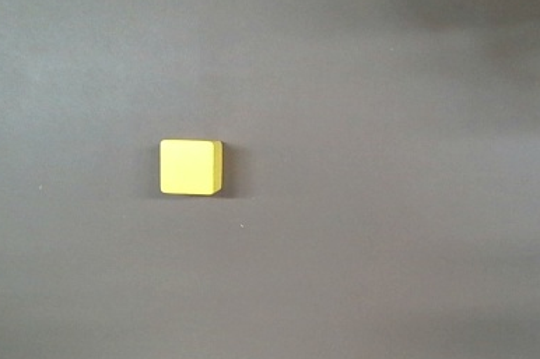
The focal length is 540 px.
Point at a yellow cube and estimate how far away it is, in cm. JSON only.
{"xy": [190, 162], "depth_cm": 49.7}
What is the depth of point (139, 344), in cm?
58.4
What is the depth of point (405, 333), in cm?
57.1
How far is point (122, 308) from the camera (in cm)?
57.8
